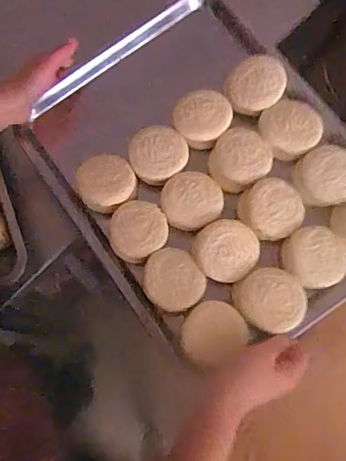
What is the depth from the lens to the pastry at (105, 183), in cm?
55.5
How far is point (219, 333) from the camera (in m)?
0.494
